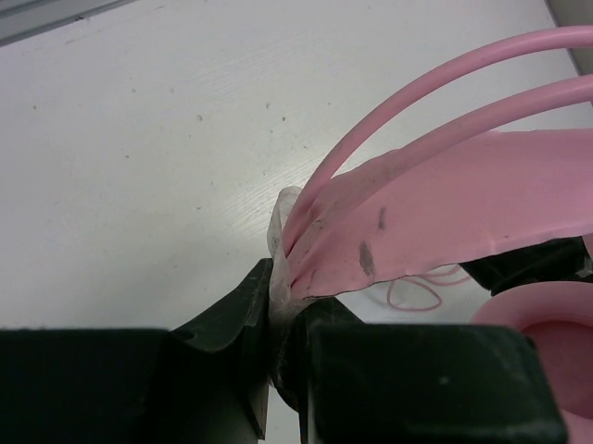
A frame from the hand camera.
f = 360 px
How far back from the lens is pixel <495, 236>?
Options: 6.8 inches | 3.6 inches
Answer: 3.6 inches
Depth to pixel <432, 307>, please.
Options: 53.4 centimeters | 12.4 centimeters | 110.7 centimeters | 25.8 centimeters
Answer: 53.4 centimeters
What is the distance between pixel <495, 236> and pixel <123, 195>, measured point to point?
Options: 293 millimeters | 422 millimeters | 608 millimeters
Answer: 422 millimeters
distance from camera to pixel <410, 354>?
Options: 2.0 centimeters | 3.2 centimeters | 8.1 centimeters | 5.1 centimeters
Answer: 3.2 centimeters
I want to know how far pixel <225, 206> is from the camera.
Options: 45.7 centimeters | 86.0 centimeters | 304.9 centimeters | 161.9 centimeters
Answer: 45.7 centimeters
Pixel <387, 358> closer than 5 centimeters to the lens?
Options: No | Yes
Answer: Yes
